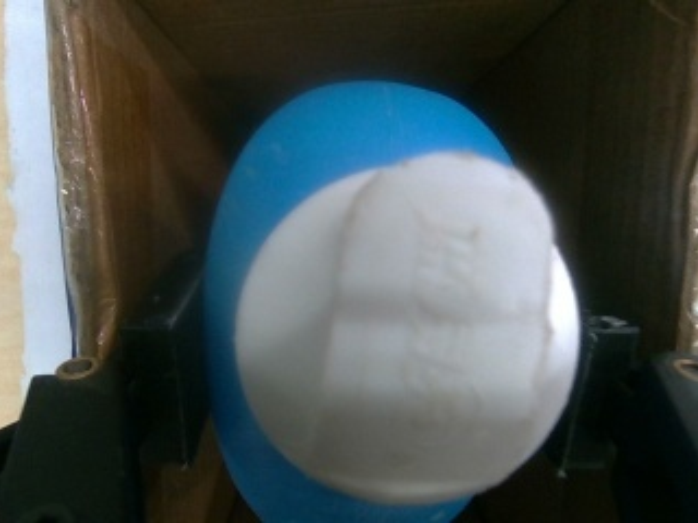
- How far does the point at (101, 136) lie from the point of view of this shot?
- I'd say 0.075 m.
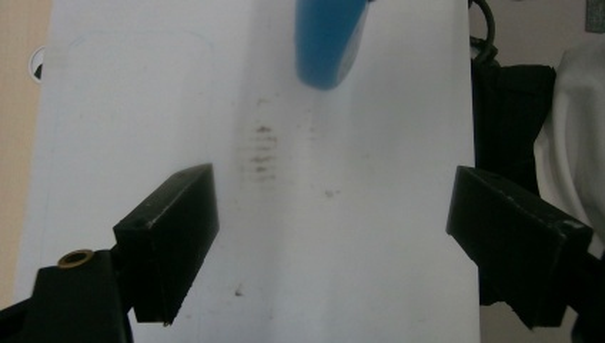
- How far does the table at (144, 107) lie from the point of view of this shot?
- I'd say 0.357 m.
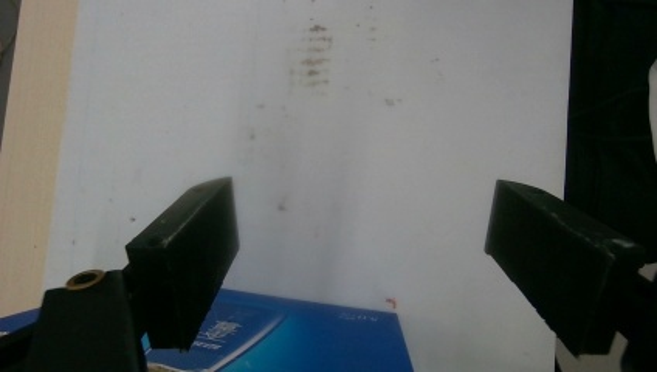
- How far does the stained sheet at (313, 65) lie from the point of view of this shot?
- I'd say 0.331 m.
